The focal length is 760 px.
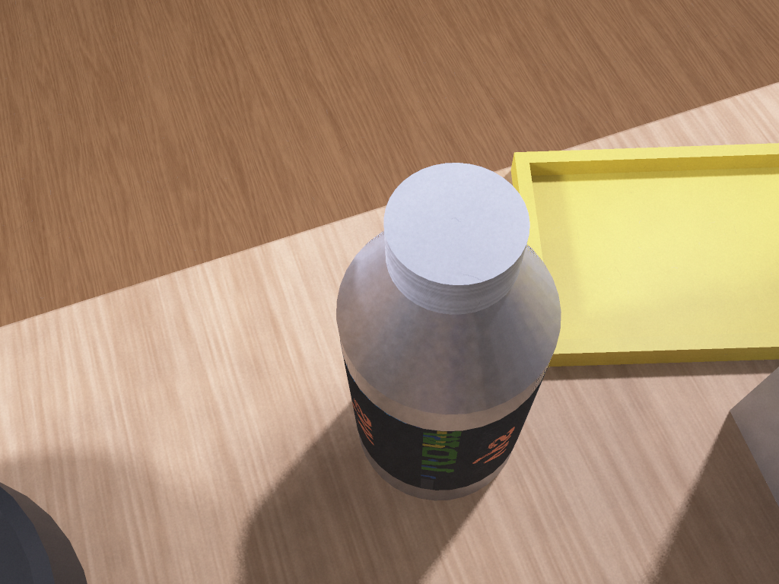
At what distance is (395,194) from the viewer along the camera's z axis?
15.9cm

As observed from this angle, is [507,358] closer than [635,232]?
Yes

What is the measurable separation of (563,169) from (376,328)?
0.166m

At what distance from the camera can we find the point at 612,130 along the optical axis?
1.309 metres

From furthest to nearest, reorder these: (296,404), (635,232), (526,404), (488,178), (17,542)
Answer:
(635,232) → (296,404) → (17,542) → (526,404) → (488,178)

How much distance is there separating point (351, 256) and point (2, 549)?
15.5 cm

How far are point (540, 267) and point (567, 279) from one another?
109 mm

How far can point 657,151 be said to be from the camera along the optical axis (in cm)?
30.8

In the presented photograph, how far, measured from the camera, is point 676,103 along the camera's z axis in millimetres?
1333

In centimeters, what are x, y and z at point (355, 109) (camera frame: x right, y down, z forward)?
(-6.0, -32.4, 134.4)

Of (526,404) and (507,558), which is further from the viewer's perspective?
(507,558)

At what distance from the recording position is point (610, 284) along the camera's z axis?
0.289 meters

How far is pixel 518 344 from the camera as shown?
6.80 inches

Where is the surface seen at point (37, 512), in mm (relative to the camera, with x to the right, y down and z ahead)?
(-112, 70, 241)

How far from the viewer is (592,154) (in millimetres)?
308

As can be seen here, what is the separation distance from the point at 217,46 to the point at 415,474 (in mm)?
1344

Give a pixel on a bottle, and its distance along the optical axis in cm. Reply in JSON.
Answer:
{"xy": [446, 331], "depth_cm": 16.5}

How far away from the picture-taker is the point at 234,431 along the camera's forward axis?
0.269m
